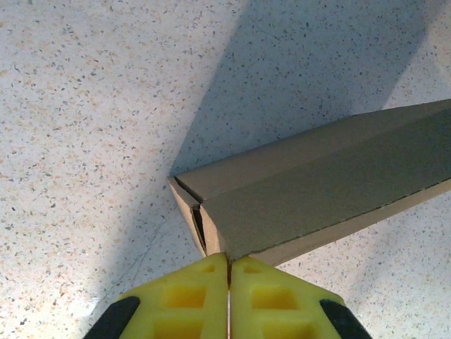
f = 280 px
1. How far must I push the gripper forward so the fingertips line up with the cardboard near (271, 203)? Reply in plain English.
The cardboard lies ahead of the gripper tips, along the gripper axis, by 3.3 cm.
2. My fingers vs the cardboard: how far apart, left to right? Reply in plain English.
The off-center distance of the cardboard from the gripper centerline is 1.8 cm to the right.
